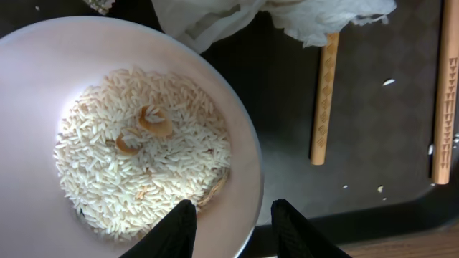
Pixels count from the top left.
Prompt: how should the end effector move to reach the bowl @ (32,79), relative to itself
Response: 0.080 m to the left / 0.049 m up / 0.023 m forward

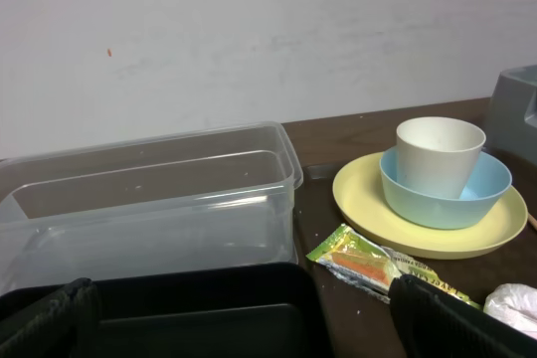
Prompt: how should the end effector move to reach the white tissue @ (523,304), relative to itself
Response: 0.194 m to the right / 0.102 m down / 0.089 m forward

